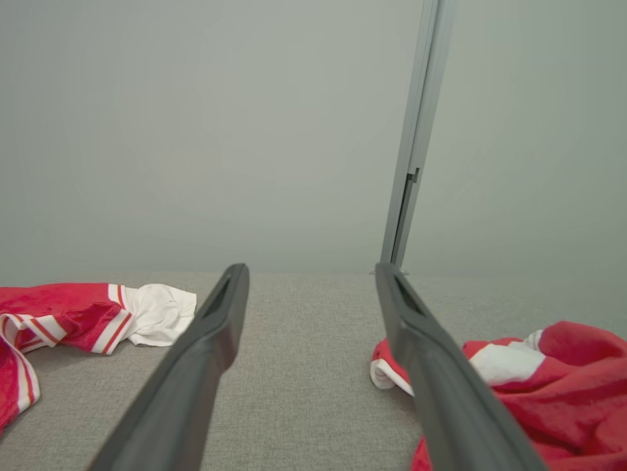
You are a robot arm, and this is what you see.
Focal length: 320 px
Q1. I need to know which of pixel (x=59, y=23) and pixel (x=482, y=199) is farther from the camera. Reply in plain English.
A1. Pixel (x=482, y=199), I'd say.

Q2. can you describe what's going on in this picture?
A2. two grey gripper fingers reach out over a flat grey surface, with crumpled red and white fabric lying on the left and on the right. behind it there are plain pale panels with a metal post between them.

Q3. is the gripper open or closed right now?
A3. it's open, with a clear gap between the two fingers.

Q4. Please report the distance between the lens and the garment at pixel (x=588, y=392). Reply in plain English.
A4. The depth is 0.211 m.

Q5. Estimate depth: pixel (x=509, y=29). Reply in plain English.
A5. The camera is 0.622 m from pixel (x=509, y=29).

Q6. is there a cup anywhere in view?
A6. no, there's no cup in view.

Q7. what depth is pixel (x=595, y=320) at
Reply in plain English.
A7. 0.425 m or so.

